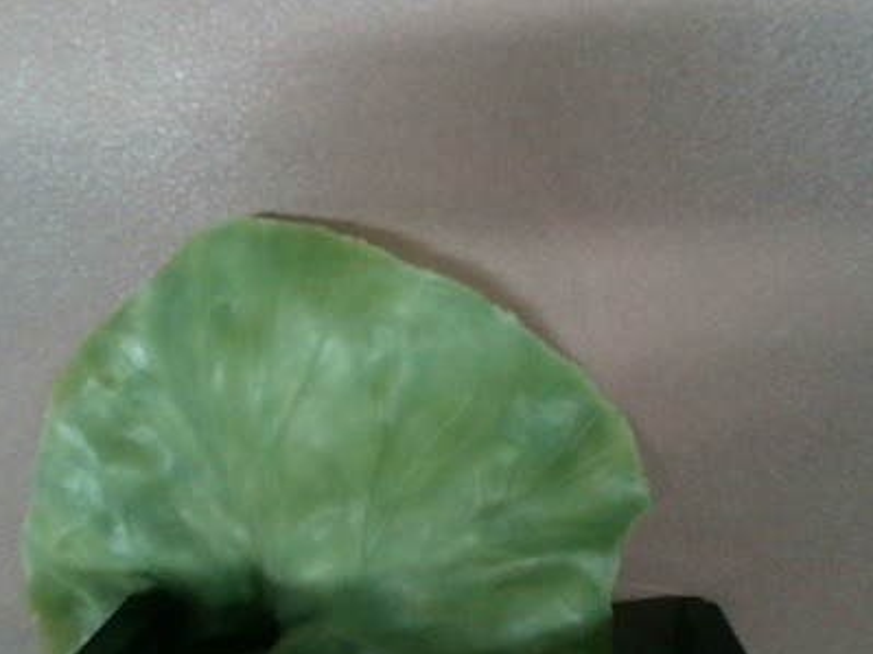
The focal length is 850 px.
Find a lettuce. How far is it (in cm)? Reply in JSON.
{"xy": [309, 431], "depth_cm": 12.7}
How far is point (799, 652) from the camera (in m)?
0.148
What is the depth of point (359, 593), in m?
0.132
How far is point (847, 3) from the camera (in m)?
0.123
